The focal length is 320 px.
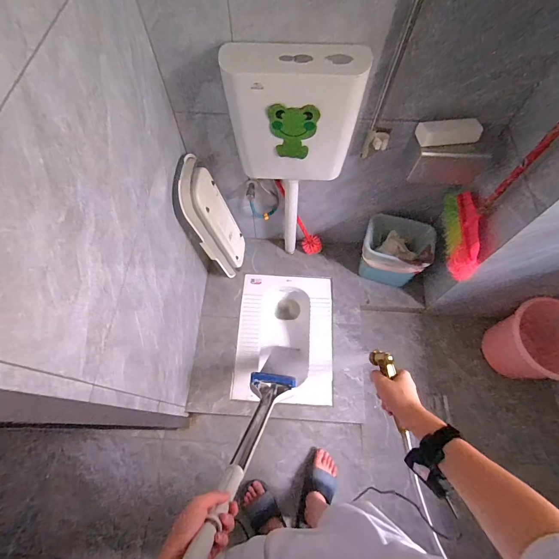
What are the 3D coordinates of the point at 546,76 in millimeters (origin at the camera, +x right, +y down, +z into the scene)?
(653, -497, 793)

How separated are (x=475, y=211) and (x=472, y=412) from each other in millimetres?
908

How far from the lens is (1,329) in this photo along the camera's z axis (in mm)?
434

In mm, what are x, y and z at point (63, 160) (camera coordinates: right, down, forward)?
(-355, -195, 531)

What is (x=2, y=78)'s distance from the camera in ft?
1.362

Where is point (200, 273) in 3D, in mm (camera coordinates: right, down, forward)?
(-337, -27, 1387)

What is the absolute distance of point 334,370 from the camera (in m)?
1.345

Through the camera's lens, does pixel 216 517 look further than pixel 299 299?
No

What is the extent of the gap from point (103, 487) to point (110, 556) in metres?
0.227

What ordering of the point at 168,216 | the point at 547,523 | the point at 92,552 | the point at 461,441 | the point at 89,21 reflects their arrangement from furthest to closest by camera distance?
the point at 92,552, the point at 168,216, the point at 89,21, the point at 461,441, the point at 547,523

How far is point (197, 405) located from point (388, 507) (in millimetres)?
817

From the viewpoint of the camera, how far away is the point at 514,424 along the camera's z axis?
135.3 cm

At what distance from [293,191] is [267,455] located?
1013mm

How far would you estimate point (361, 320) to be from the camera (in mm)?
1469

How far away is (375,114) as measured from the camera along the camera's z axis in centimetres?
94.6

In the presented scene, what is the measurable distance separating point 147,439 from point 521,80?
1698 mm

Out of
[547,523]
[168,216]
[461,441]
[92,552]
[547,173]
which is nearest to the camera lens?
[547,523]

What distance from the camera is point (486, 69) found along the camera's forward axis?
2.755 ft

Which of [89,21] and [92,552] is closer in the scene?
[89,21]

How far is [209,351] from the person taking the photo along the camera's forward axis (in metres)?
1.368

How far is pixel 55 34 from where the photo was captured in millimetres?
500

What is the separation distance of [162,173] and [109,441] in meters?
1.065

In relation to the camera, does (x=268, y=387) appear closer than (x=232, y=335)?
Yes
